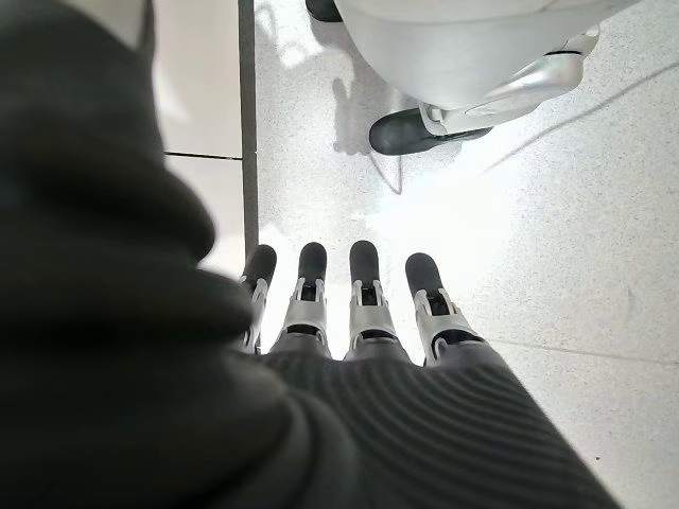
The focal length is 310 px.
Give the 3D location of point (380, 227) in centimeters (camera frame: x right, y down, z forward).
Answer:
(11.1, -4.8, 51.5)

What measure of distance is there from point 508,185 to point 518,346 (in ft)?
0.848

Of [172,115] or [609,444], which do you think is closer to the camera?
[172,115]

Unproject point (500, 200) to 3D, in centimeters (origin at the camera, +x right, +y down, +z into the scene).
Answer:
(28.0, -8.3, 47.1)

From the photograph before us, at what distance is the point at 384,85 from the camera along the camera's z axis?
0.474 m

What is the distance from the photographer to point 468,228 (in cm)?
49.0

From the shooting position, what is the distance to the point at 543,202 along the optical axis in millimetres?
457

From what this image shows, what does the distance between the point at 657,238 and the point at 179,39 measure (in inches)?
26.06

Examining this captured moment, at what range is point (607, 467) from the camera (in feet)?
1.672

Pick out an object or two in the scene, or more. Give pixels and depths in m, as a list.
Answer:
- floor (551, 212): 0.458 m

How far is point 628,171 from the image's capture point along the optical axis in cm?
42.0

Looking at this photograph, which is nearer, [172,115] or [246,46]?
[172,115]

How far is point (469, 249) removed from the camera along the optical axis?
1.630ft

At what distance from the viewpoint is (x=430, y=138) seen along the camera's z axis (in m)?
0.449

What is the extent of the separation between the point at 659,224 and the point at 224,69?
62.8 cm

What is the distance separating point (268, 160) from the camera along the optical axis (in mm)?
515

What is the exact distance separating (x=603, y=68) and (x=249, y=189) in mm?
508
